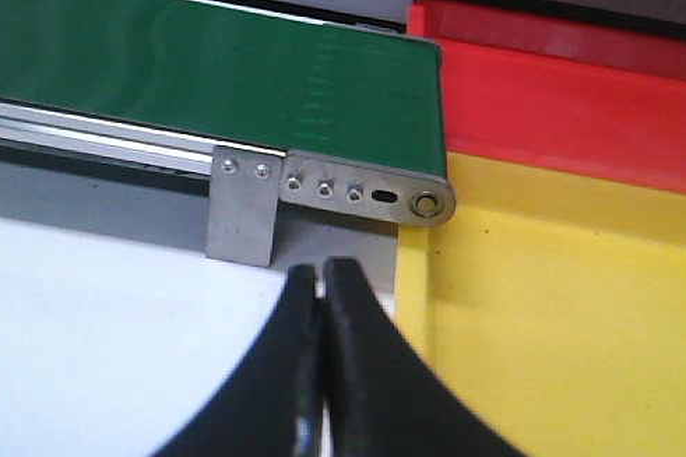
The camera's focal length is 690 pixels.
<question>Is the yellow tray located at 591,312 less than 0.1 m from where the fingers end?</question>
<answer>nope</answer>
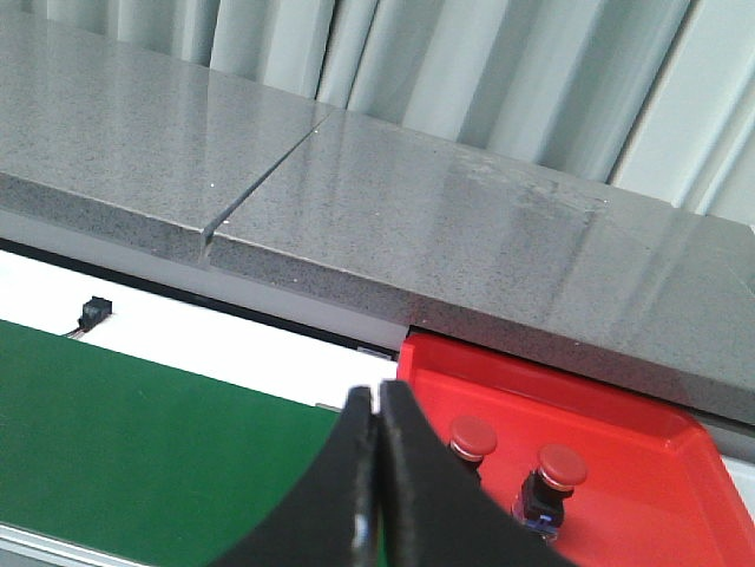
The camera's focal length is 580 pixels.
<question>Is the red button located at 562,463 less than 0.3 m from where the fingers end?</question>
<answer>nope</answer>
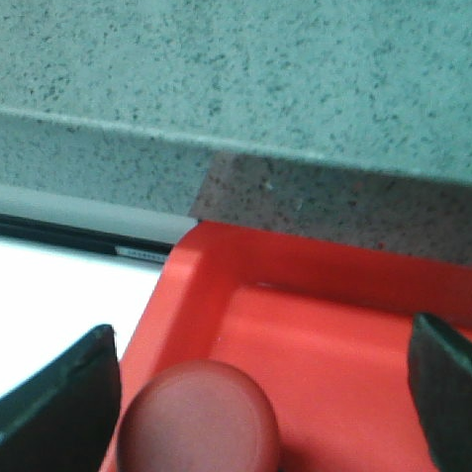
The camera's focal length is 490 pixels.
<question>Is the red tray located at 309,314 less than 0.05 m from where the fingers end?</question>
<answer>nope</answer>
